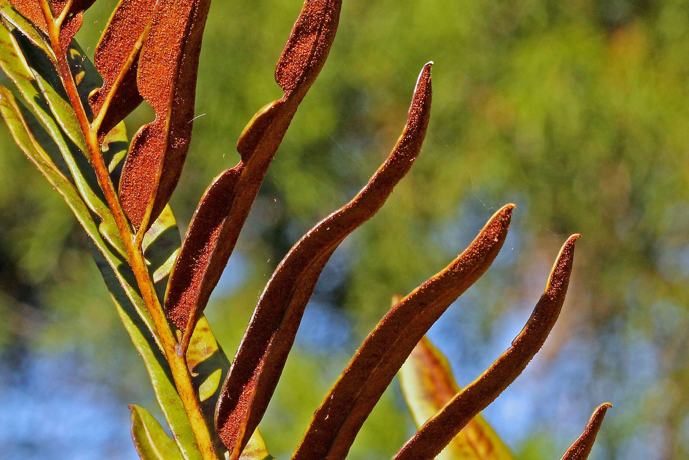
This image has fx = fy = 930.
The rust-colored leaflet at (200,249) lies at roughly 28 cm from the camera.
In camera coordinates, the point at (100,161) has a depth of 30 cm.
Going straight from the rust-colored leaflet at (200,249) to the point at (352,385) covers 6 cm.
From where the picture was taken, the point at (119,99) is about 29 cm away.
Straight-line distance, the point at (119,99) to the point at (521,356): 15 cm.
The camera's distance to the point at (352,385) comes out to 26 cm.
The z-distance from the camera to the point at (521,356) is 25 cm.
